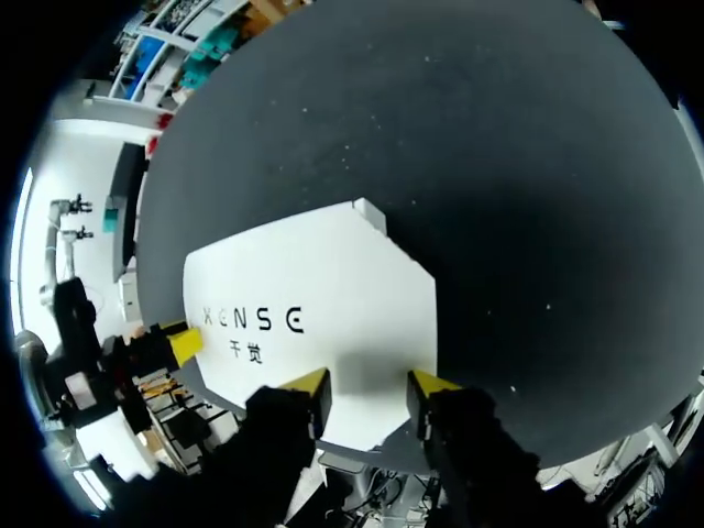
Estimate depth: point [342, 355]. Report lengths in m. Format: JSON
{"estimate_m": 0.120}
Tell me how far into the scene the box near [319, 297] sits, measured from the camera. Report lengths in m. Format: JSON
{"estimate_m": 0.121}
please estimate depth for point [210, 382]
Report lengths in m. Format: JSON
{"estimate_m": 0.182}
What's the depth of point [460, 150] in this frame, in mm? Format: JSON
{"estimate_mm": 123}
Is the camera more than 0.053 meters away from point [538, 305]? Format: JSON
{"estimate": true}
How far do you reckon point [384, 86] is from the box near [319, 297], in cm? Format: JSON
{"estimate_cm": 17.2}
